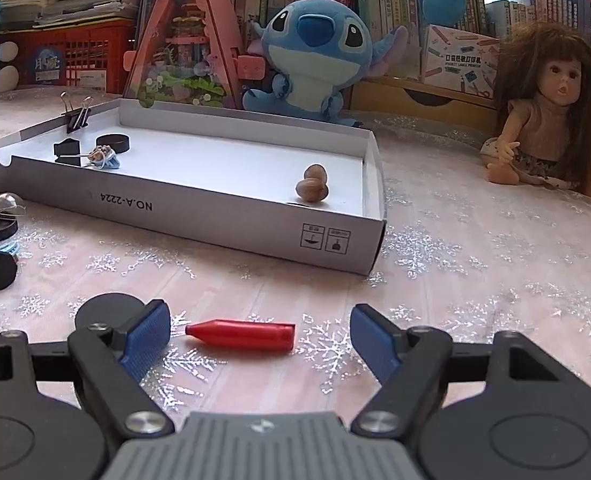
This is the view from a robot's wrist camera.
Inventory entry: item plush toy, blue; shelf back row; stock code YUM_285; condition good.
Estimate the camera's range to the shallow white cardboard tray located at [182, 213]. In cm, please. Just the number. 22.4
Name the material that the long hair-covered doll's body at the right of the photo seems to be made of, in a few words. Plastic or vinyl
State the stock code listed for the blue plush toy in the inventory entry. YUM_285
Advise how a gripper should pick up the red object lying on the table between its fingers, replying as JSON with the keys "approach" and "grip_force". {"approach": "keep the fingers low to the table and close them evenly on opposite sides of the object", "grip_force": "light to moderate, just enough to stop it slipping"}
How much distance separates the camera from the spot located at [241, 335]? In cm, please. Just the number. 16.3
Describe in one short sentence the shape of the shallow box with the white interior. It is rectangular with low, straight sides.
